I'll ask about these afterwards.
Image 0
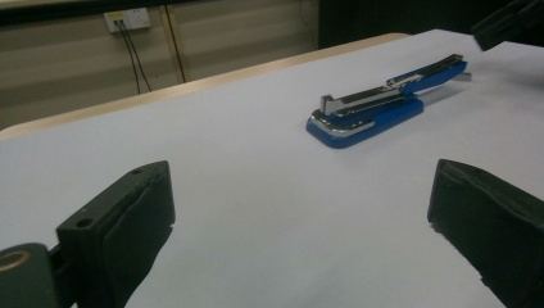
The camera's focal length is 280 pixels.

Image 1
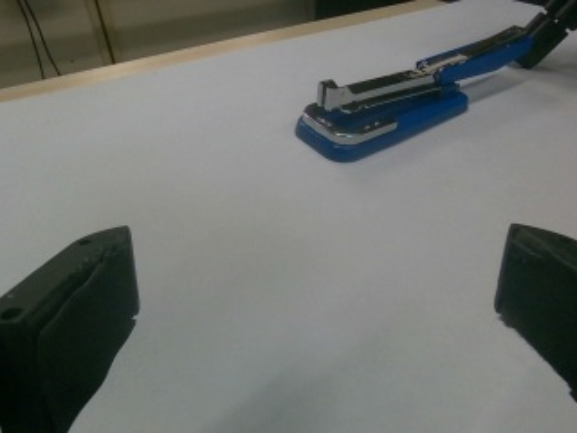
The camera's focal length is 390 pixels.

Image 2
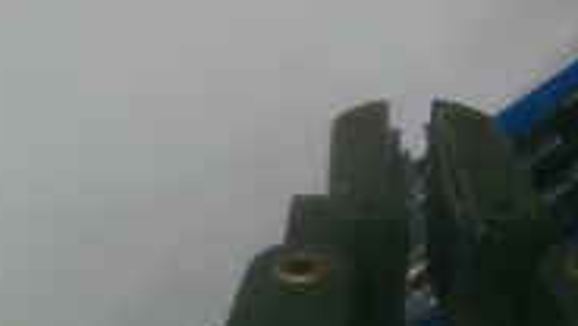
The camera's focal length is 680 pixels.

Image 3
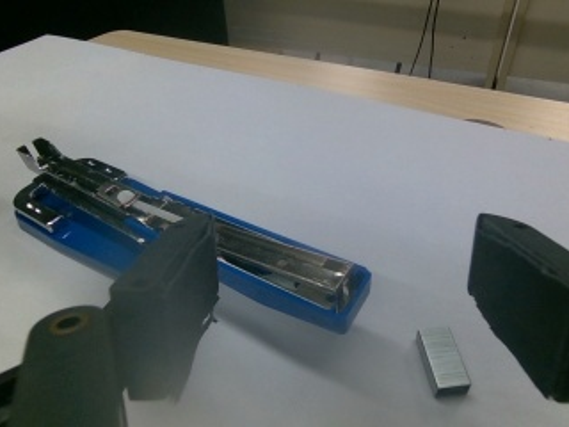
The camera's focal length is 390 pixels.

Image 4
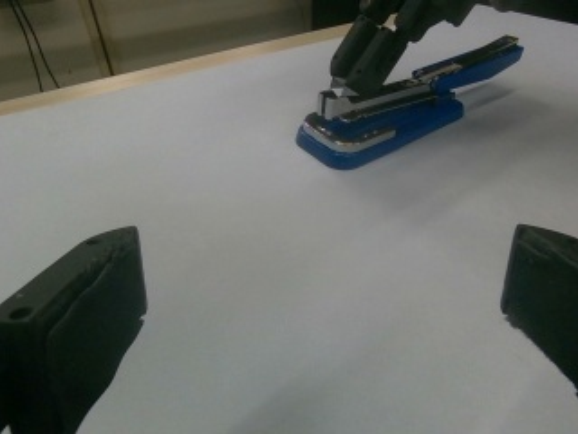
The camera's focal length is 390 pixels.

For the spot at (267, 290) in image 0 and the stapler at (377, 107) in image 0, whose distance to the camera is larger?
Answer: The more distant is the stapler at (377, 107) in image 0.
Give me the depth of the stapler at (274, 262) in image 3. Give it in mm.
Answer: The depth is 147 millimeters.
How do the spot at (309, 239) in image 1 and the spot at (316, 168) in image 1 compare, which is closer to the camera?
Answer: Pretty sure it's the spot at (309, 239) in image 1.
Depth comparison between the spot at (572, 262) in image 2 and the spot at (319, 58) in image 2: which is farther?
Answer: The spot at (319, 58) in image 2 lies farther out.
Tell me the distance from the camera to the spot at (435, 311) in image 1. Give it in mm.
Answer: 167 millimeters.
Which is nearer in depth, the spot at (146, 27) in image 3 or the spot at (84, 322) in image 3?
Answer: The spot at (84, 322) in image 3, it seems.
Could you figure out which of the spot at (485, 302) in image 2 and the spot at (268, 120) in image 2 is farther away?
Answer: the spot at (268, 120) in image 2
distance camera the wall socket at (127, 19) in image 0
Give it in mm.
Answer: Roughly 1192 millimeters from the viewpoint.
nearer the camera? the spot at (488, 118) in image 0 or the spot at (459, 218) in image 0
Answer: The spot at (459, 218) in image 0 is nearer the lens.
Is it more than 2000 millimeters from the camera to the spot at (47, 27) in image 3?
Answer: no
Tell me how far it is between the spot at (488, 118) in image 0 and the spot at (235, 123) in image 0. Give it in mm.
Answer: It comes to 272 millimeters.
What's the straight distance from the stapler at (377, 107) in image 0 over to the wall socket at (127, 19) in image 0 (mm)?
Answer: 1277 millimeters or so.
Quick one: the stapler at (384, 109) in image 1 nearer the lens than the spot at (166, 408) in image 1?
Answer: no
